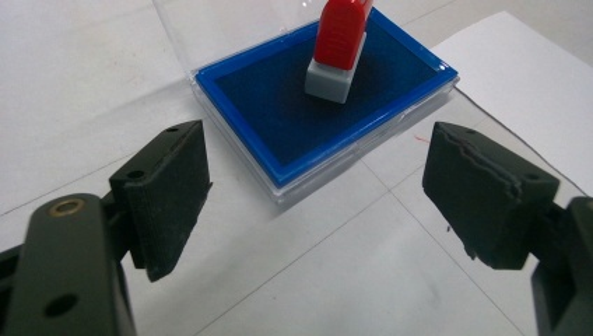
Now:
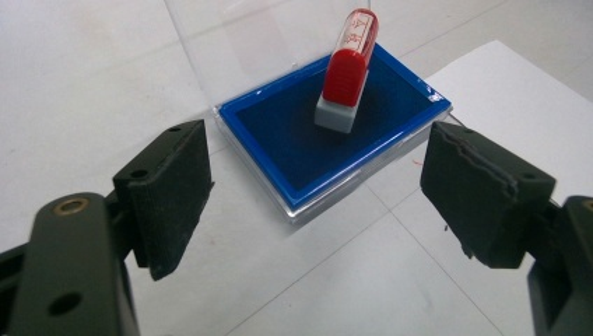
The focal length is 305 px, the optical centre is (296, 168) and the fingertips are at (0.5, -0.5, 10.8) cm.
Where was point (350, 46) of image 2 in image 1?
out of view
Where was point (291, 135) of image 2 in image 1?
[278, 104]
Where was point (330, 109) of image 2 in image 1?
[323, 74]
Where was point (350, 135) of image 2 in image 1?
[345, 105]
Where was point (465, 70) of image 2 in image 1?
[471, 41]
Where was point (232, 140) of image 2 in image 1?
[211, 111]
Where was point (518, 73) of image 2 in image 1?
[528, 45]
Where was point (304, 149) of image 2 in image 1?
[292, 120]
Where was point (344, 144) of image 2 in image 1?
[338, 116]
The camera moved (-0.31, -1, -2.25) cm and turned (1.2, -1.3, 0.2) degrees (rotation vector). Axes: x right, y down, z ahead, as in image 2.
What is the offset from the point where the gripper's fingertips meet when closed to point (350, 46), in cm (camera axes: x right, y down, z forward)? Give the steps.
Same point in image 1: out of view, so can't triangulate
Estimated depth ≈ 14.6 cm
Right of the camera = (x - centre x) * depth / focal length = (350 - 296) * 14.6 / 305 = 2.6 cm
Down from the camera = (y - centre y) * depth / focal length = (46 - 168) * 14.6 / 305 = -5.8 cm
Offset = (right, down, depth) - fingertips = (2.6, -5.8, 14.6) - (0.5, -0.5, 10.8) = (2.1, -5.3, 3.8) cm
Between the fingers? no
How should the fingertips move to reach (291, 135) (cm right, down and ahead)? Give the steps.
Same point in image 1: (278, 104)
Lens distortion: small
With the camera's turn undone = (278, 104) rotated by (-1.2, 1.3, -0.2) degrees = (285, 111)
Shift in y = 111 - 135 = -24 px
Pixels from centre = 111 - 168 = -57 px
Depth = (focal length * move down - pixels from centre * move ahead) / shift = (305 * (-1) - (-57) * (-2.25)) / (-24) = (-305 - 128.25) / (-24) = -433.25 / (-24) = 18.1 cm
Right of the camera = (x - centre x) * depth / focal length = (291 - 296) * 18.1 / 305 = -0.3 cm
Down from the camera = (y - centre y) * depth / focal length = (135 - 168) * 18.1 / 305 = -2.0 cm
Offset = (right, down, depth) - fingertips = (-0.3, -2.0, 18.1) - (0.5, -0.5, 10.8) = (-0.8, -1.5, 7.3) cm
Between the fingers? no
